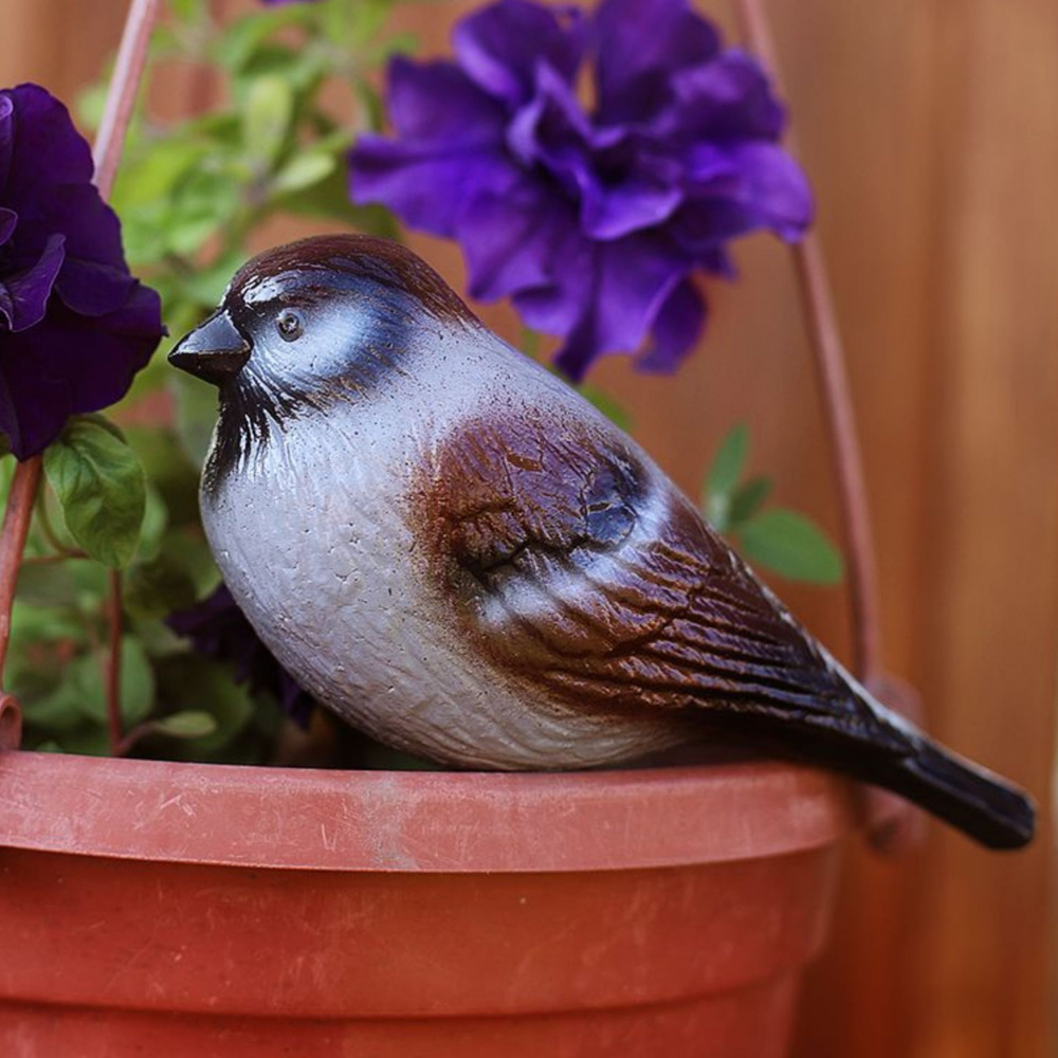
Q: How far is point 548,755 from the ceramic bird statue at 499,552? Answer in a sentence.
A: It's about 3.8 cm.
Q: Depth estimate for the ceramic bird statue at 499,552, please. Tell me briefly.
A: Around 36.1 cm.
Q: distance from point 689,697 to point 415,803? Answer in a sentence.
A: My estimate is 5.3 cm.
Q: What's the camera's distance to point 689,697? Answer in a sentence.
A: It's roughly 37.4 cm from the lens.
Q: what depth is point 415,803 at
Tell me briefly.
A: Depth: 35.1 cm.
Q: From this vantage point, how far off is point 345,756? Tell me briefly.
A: About 42.7 cm from the camera.
